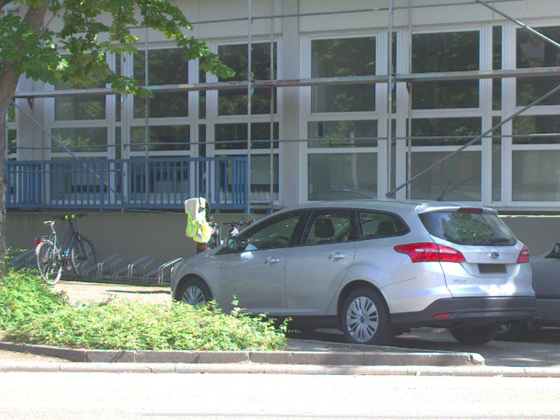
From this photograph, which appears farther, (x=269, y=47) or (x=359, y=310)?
(x=269, y=47)

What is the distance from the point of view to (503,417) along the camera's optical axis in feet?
32.4

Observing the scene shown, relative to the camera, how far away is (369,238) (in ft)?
47.5

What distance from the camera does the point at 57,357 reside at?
44.0ft

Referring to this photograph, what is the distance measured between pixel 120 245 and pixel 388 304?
1120cm

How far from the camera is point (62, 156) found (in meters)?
27.6

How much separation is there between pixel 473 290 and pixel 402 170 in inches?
358

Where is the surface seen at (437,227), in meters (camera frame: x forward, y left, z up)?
(14.10, -1.51, -0.17)

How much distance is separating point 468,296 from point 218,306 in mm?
2352

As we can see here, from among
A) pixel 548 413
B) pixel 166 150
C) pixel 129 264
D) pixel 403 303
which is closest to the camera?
pixel 548 413

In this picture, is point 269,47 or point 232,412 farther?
point 269,47

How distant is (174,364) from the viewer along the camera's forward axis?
1287 centimetres

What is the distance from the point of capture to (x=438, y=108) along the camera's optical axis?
95.3 ft

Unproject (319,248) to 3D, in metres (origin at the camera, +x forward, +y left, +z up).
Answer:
(14.87, -0.40, -0.38)

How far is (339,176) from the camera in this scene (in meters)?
25.3

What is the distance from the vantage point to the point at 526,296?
14152 mm

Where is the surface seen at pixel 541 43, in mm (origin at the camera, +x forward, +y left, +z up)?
(26497, -4704, 2980)

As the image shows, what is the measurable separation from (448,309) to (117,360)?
3.09 meters

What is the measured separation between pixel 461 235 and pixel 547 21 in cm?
951

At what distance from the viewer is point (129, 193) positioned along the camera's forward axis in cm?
2480

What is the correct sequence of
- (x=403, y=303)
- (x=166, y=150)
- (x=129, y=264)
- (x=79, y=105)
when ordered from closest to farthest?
1. (x=403, y=303)
2. (x=129, y=264)
3. (x=166, y=150)
4. (x=79, y=105)

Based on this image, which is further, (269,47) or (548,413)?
(269,47)

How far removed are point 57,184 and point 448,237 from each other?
1475cm
